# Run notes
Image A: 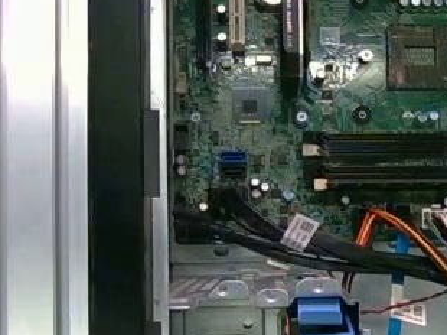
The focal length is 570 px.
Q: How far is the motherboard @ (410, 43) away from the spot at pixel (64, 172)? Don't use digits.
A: nine inches
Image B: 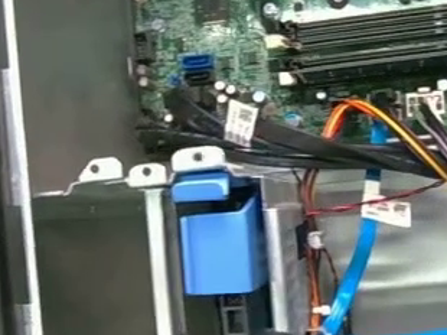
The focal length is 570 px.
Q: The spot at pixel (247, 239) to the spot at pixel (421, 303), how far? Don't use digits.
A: seven inches
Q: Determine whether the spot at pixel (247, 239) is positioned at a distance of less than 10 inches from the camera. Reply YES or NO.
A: YES
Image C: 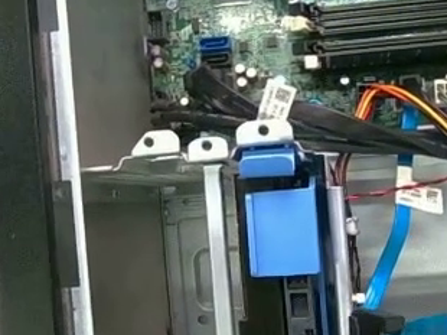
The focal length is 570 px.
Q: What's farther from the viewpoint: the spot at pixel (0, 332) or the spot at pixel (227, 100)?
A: the spot at pixel (227, 100)
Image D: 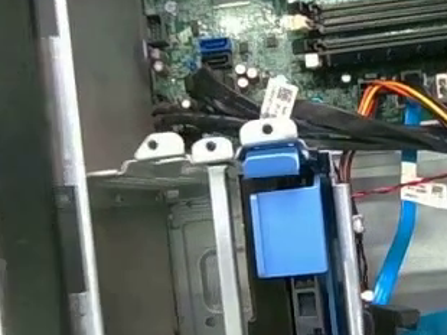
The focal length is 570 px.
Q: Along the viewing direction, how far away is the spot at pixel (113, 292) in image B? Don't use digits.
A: eleven inches
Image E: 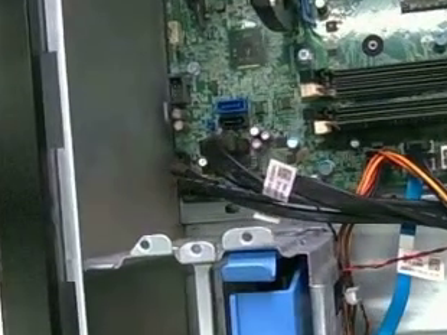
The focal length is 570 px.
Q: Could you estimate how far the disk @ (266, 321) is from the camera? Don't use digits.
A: seven inches
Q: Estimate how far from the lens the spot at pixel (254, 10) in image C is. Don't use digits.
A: thirteen inches
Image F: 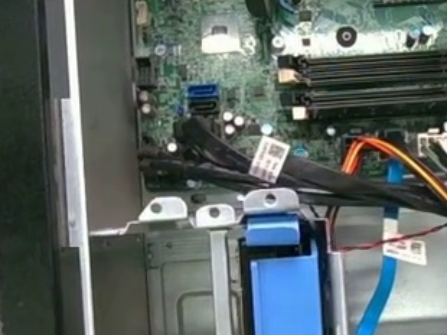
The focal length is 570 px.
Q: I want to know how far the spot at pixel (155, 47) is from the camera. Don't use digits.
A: thirteen inches
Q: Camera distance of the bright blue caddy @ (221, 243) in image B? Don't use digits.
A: seven inches
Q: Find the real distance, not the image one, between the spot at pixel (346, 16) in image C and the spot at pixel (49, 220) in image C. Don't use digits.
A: eight inches
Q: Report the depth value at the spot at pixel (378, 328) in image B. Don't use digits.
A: thirteen inches
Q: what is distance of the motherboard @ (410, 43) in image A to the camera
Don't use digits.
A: fourteen inches
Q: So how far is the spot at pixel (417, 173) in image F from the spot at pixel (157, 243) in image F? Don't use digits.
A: six inches
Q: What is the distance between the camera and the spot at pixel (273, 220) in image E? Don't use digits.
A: twelve inches
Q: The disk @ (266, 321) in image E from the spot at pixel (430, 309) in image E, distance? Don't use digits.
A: seven inches
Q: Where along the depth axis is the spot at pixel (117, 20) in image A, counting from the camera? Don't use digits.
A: eight inches
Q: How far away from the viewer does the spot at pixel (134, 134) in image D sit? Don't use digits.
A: eleven inches
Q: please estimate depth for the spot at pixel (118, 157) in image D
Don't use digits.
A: ten inches
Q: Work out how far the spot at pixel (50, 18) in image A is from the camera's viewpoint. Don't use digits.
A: sixteen inches
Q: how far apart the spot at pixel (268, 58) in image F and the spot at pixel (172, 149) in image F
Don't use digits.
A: three inches
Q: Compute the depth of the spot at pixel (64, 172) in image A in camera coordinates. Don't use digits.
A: fifteen inches
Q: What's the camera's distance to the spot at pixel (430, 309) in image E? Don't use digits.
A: thirteen inches
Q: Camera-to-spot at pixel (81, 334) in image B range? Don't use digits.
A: ten inches
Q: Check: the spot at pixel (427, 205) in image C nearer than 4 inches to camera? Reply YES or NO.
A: NO
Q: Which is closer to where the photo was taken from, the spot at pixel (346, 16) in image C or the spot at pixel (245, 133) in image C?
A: the spot at pixel (245, 133) in image C
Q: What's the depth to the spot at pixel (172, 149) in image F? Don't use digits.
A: twelve inches
